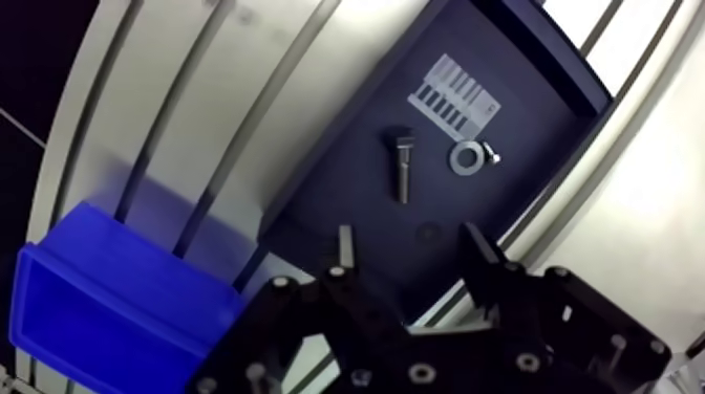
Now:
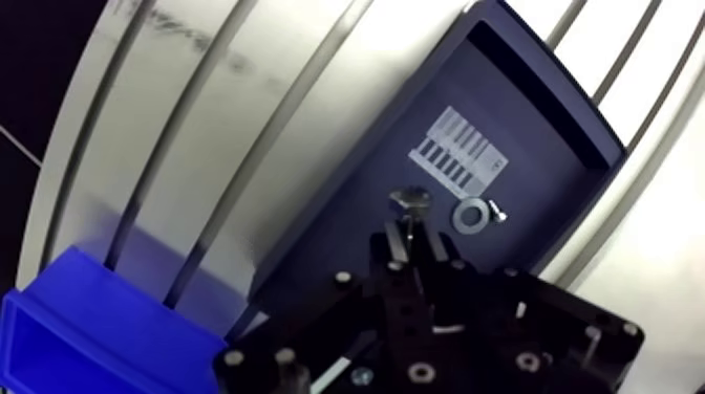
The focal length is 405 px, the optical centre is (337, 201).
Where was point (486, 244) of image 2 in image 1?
[481, 184]
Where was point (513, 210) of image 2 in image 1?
[506, 152]
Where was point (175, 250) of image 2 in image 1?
[185, 199]
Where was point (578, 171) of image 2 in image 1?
[567, 118]
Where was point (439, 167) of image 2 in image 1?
[435, 110]
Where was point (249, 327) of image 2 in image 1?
[256, 272]
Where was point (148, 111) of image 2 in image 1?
[158, 65]
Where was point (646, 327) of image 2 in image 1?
[639, 276]
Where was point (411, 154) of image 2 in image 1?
[410, 98]
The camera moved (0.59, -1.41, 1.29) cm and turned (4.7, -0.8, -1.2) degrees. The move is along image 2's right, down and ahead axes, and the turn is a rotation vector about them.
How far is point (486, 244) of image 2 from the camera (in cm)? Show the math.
Match in image 1: (481, 184)
Lens distortion: too large to triangulate
Depth: about 23.7 cm
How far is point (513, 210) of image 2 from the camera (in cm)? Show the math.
Match in image 1: (506, 152)
Lens distortion: too large to triangulate
Depth: about 23.0 cm
